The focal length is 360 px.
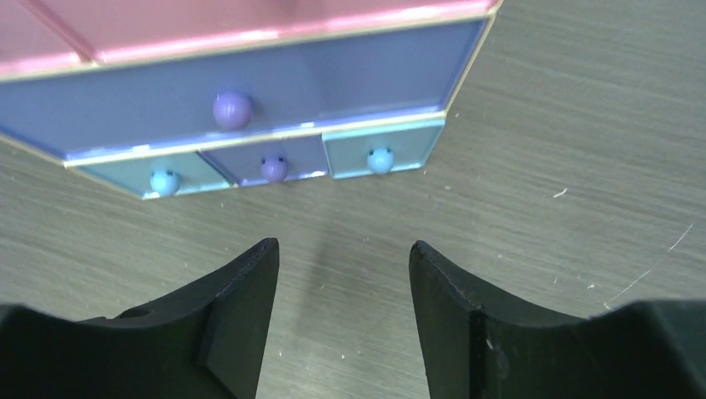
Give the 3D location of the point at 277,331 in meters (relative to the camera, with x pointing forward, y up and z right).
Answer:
(0.261, -0.093, -0.052)

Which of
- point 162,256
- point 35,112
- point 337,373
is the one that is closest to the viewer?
point 35,112

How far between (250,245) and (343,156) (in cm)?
10.1

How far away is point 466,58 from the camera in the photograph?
16.6 centimetres

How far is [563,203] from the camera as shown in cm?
27.9

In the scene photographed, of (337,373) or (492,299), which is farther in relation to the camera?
(337,373)

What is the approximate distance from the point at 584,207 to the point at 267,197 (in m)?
0.25

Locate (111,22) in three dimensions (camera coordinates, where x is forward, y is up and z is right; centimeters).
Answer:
(11.9, 6.1, -7.9)

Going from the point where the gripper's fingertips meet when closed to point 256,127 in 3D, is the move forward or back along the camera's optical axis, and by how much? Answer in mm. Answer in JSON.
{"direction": "forward", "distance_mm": 54}

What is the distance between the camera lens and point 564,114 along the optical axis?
297 millimetres

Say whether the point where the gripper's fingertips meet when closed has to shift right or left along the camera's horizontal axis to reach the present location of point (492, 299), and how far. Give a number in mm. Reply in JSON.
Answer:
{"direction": "right", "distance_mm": 36}

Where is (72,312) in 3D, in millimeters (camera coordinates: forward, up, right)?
(268, -82, -208)

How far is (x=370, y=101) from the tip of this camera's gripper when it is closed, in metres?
0.09

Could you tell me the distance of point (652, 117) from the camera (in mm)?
295

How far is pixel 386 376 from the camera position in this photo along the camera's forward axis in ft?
0.83

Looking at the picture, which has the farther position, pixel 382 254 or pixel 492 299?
pixel 382 254

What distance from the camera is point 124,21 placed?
0.391ft

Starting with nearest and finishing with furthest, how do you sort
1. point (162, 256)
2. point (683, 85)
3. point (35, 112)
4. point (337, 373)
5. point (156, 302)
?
point (156, 302)
point (35, 112)
point (337, 373)
point (162, 256)
point (683, 85)

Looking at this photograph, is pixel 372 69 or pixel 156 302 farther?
pixel 372 69

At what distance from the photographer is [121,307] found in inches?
10.54

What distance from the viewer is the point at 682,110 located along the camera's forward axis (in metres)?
0.30

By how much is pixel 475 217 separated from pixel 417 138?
0.09 meters

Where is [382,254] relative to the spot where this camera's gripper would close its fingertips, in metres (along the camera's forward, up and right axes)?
(0.123, -0.020, 0.029)

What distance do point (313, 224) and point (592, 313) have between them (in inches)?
8.45

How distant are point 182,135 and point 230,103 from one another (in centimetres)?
5.3

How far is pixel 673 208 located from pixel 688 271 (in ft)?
0.16

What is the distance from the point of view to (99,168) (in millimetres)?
219
